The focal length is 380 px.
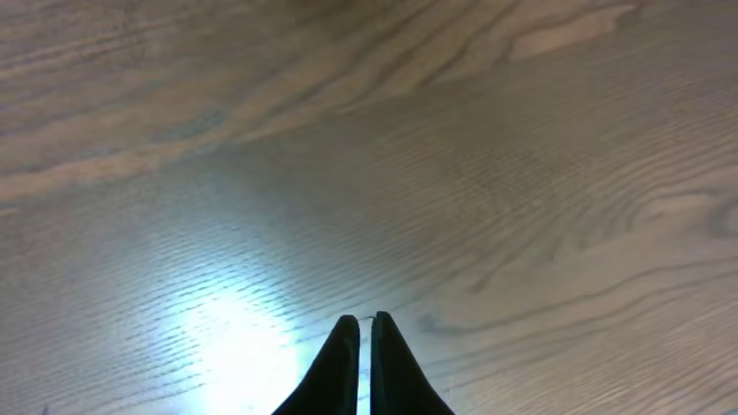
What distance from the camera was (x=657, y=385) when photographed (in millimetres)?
400

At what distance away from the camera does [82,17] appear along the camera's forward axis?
230 millimetres

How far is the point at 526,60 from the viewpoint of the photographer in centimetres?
29.7

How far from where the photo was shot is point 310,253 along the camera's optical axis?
28.9 centimetres

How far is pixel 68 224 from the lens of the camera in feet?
0.818

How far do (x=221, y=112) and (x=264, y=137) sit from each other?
33 millimetres

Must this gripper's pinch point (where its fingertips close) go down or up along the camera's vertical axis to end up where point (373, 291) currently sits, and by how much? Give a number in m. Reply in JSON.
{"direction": "down", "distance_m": 0.035}

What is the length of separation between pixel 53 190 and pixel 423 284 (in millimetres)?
275

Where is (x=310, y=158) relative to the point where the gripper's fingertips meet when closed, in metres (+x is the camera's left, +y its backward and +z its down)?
(0.040, -0.181, -0.070)

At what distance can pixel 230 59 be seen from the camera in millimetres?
252

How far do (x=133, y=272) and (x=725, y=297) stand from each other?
56.9 cm

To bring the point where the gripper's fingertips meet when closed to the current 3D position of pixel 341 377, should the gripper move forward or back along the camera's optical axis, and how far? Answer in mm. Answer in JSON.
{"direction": "back", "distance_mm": 31}

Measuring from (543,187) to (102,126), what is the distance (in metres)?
0.338

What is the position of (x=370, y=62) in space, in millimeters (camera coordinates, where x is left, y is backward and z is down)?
(-4, -272, -104)

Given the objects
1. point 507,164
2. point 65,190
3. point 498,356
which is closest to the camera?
point 65,190

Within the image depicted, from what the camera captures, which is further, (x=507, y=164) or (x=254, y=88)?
(x=507, y=164)

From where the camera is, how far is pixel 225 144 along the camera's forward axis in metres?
0.262

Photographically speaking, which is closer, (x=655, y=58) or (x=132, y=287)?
(x=132, y=287)

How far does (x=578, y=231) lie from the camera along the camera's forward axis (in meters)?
0.339

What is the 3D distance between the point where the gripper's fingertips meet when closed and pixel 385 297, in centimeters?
22.0

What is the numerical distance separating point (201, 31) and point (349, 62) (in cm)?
10.1

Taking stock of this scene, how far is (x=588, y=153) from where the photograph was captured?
12.83 inches

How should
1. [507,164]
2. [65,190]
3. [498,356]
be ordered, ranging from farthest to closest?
[498,356] > [507,164] > [65,190]

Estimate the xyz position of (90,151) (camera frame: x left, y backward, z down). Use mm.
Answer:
(181, -244, -36)

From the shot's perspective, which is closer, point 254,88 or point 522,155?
point 254,88

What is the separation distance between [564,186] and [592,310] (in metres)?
0.132

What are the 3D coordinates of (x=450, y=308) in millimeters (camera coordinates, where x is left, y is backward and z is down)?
(-74, -325, 89)
